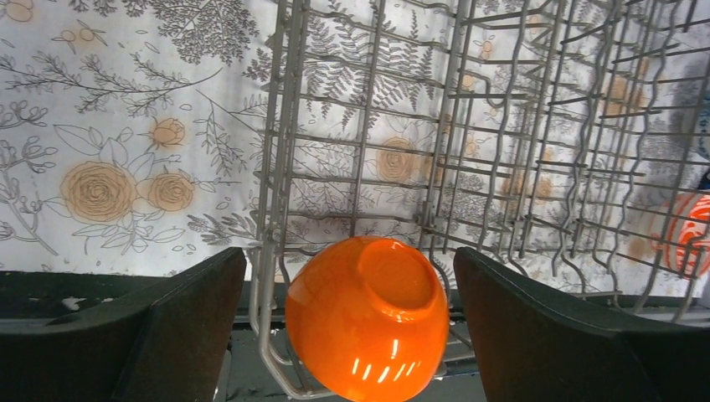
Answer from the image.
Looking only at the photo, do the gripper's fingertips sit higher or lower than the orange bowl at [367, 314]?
Higher
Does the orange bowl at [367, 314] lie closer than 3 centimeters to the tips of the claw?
No
